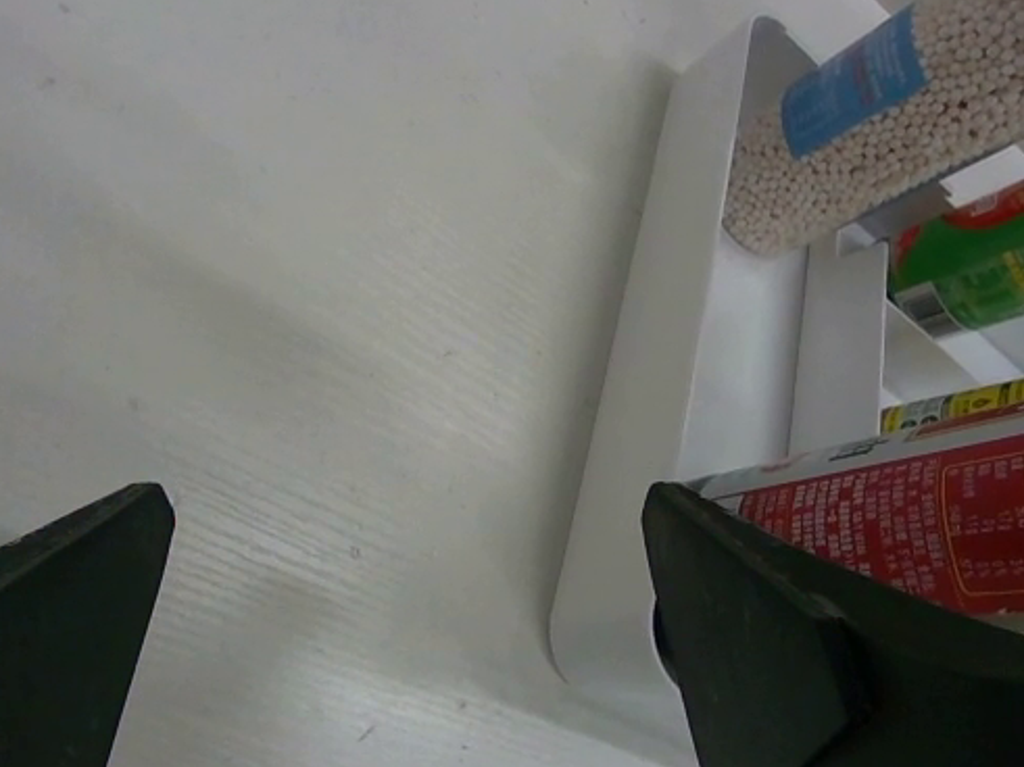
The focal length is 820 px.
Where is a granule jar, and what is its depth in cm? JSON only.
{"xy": [997, 55], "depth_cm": 24.5}
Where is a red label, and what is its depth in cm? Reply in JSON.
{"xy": [989, 526], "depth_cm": 16.6}
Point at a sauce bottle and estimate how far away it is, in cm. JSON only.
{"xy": [1020, 253], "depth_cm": 31.1}
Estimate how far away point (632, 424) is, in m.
0.25
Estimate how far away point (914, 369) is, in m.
0.35
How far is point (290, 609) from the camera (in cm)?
20.3
